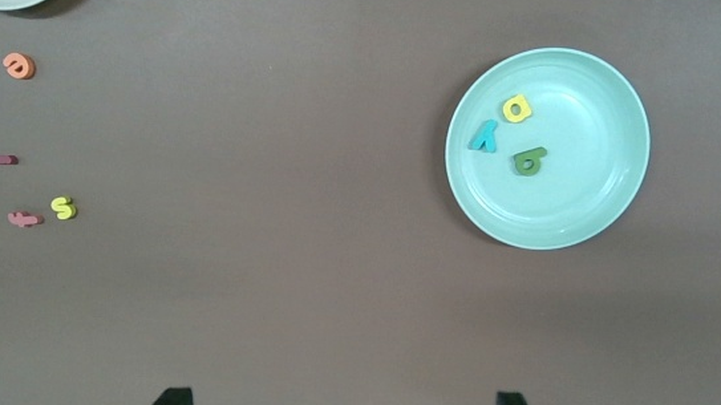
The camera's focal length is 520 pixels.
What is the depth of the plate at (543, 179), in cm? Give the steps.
Real size ≈ 19.9 cm
Edges: (460, 206), (634, 91)
Size in pixels = sqrt((634 - 460)^2 + (206 - 91)^2) = 209 px
Depth = focal length * real size / size in pixels = 520 * 19.9 / 209 = 49.5 cm
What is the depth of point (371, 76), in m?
0.523
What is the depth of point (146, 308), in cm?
59.9
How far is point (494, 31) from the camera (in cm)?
50.7
